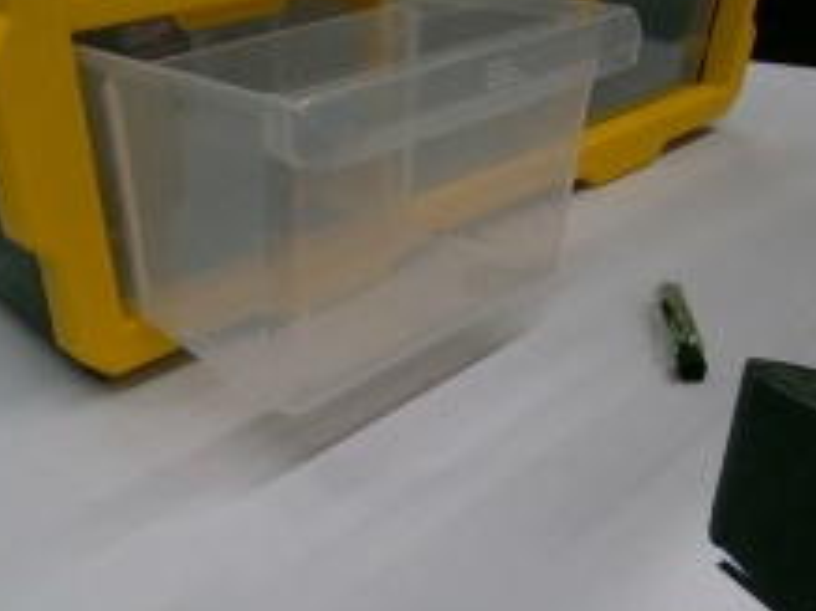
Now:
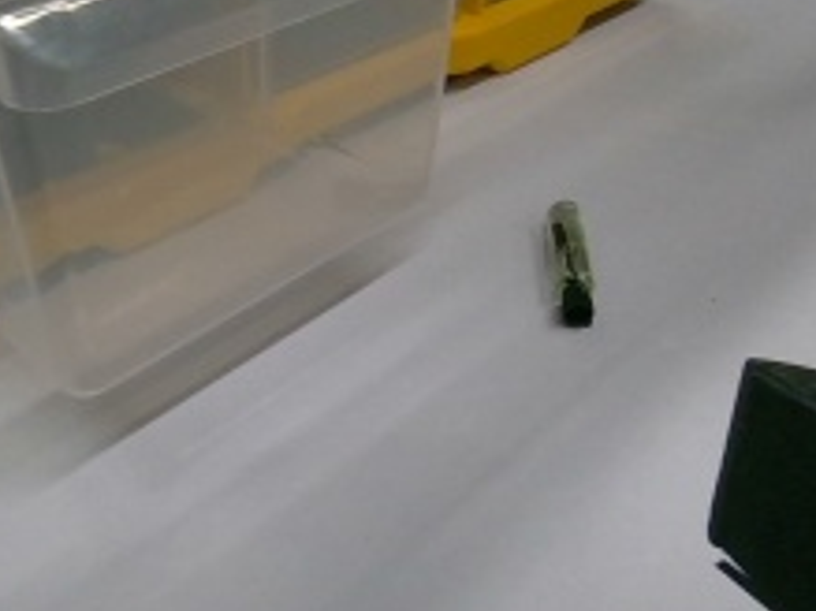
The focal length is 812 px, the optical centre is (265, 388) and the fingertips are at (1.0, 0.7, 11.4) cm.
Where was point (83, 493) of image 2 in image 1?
[279, 500]
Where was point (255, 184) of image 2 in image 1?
[394, 268]
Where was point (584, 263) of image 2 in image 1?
[693, 330]
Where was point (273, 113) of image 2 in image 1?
[413, 209]
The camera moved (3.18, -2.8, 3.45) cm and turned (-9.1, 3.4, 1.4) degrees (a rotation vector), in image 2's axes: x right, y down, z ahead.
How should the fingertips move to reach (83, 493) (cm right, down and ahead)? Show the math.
Match in image 1: (279, 500)
Lens distortion: small
Without the rotation = (279, 500) rotated by (9.1, -3.4, -1.4) degrees = (232, 371)
Disparity in x = 232 - 83 = 149 px
Pixels from centre = 232 - 265 = -33 px
Depth = (focal length * move right - pixels from centre * move ahead) / disparity = (812 * 3.18 - (-33) * 3.45) / 149 = (2582.16 - (-113.85)) / 149 = 2696.01 / 149 = 18.1 cm
Right of the camera = (x - centre x) * depth / focal length = (83 - 265) * 18.1 / 812 = -4.1 cm
Down from the camera = (y - centre y) * depth / focal length = (493 - 388) * 18.1 / 812 = 2.3 cm
Offset = (right, down, depth) - fingertips = (-4.1, 2.3, 18.1) - (1.0, 0.7, 11.4) = (-5.1, 1.6, 6.7) cm
Would the fingertips close on that exact spot? no
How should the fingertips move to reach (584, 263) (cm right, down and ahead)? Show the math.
Match in image 1: (693, 330)
Lens distortion: small
Without the rotation = (693, 330) rotated by (9.1, -3.4, -1.4) degrees = (640, 191)
Disparity in y = 191 - 263 = -72 px
Pixels from centre = 191 - 388 = -197 px
Depth = (focal length * move down - pixels from centre * move ahead) / disparity = (812 * (-2.8) - (-197) * 3.45) / (-72) = (-2273.6 - (-679.65)) / (-72) = -1593.95 / (-72) = 22.1 cm
Right of the camera = (x - centre x) * depth / focal length = (584 - 265) * 22.1 / 812 = 8.7 cm
Down from the camera = (y - centre y) * depth / focal length = (263 - 388) * 22.1 / 812 = -3.4 cm
Offset = (right, down, depth) - fingertips = (8.7, -3.4, 22.1) - (1.0, 0.7, 11.4) = (7.7, -4.1, 10.7) cm
Would the fingertips close on that exact spot? no
